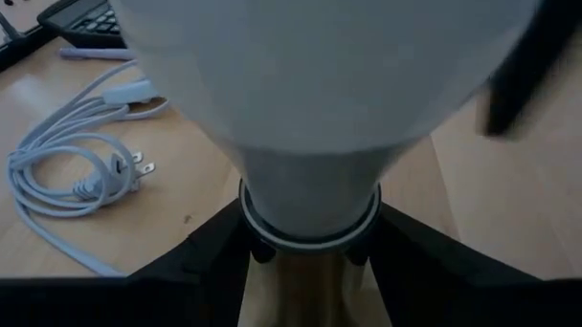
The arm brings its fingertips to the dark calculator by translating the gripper 26 cm to the left, 9 cm up and 32 cm forward.
